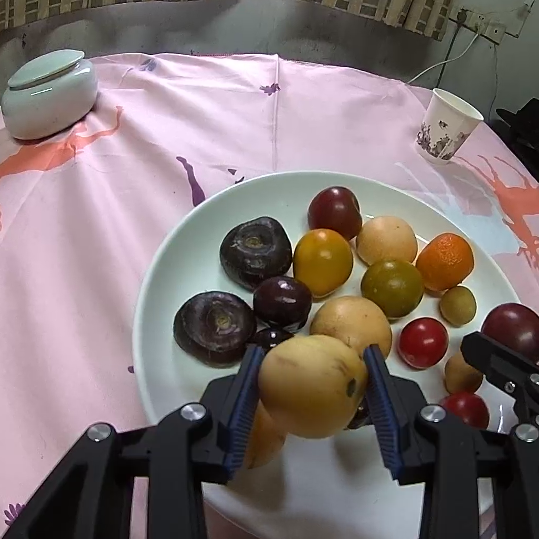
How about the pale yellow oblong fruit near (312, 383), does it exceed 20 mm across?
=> yes
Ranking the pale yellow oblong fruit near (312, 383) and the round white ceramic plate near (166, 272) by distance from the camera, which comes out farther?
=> round white ceramic plate
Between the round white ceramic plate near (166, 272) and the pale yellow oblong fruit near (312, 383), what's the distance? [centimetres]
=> 11.7
